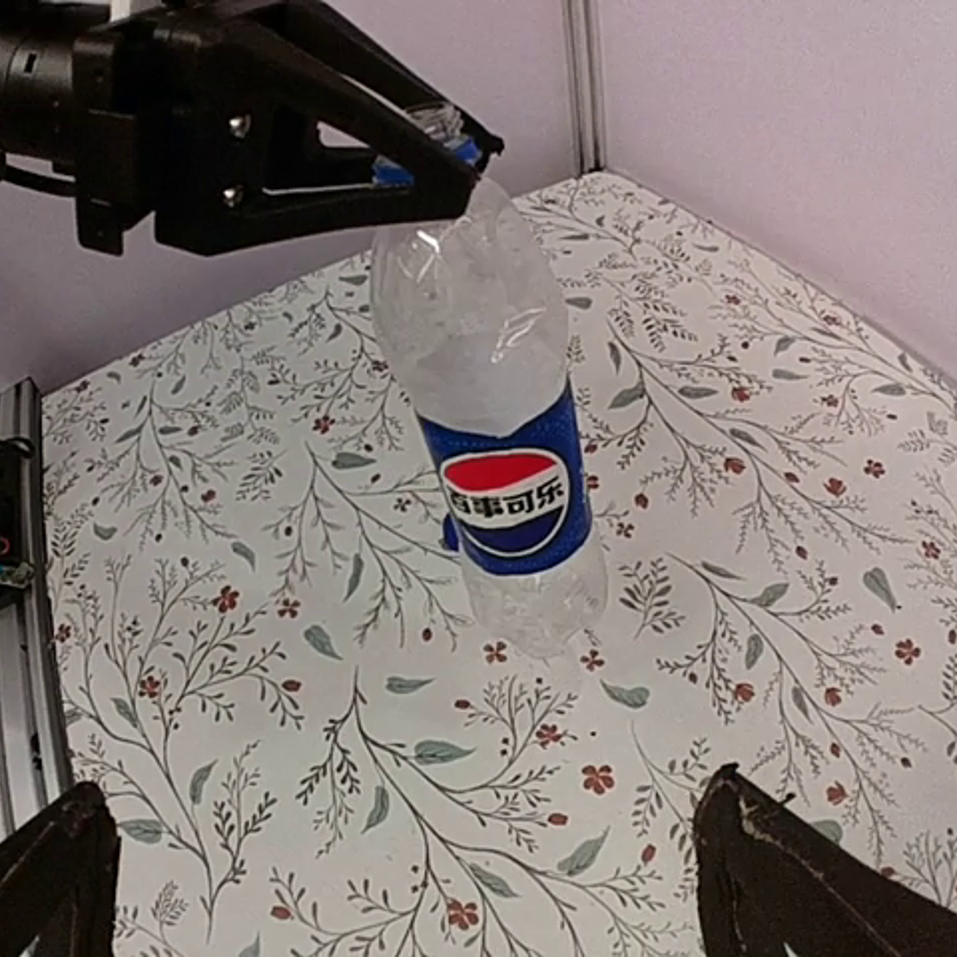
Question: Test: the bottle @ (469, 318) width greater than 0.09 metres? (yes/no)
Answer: no

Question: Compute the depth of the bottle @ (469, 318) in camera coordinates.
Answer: about 0.194 metres

